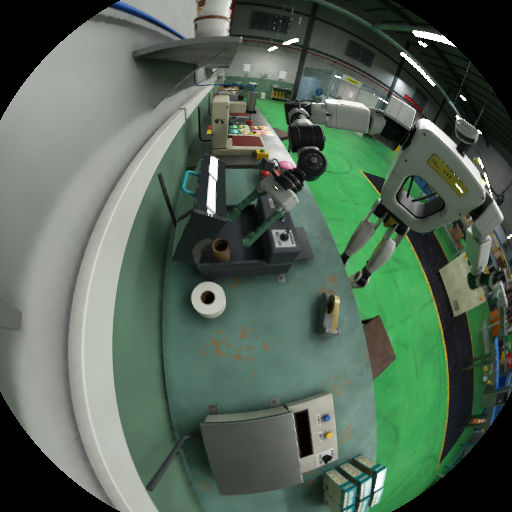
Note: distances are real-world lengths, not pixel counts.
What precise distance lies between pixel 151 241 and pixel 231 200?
421mm

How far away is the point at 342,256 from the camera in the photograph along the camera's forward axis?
1.03 m

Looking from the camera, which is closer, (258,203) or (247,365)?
(247,365)

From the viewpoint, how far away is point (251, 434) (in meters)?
0.27

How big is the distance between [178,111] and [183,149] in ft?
0.96

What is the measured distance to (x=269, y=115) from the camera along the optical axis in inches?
171.72

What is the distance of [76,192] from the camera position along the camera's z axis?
150 mm

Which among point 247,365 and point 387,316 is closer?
point 247,365

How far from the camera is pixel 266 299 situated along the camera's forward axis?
0.56 m

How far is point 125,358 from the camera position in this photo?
24.3 cm

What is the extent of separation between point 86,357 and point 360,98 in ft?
29.10

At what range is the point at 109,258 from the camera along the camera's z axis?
204mm

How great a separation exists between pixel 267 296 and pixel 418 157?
0.78 metres

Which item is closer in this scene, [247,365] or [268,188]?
[268,188]

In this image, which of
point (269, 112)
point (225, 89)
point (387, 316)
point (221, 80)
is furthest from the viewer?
point (269, 112)

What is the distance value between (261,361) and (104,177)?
600 millimetres

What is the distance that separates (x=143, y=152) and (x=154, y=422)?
0.68 meters

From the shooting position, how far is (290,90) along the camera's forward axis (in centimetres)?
575.9

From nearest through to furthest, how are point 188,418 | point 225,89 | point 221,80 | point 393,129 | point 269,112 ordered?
point 188,418, point 393,129, point 221,80, point 225,89, point 269,112

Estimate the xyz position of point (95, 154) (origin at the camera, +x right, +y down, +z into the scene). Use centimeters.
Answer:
(-27.9, -17.7, 17.4)

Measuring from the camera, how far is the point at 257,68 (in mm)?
4915

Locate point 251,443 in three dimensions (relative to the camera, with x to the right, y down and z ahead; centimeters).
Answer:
(-1.1, 46.9, 25.4)

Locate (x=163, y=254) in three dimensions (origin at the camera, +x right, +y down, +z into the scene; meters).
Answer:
(-0.339, -0.005, 0.579)
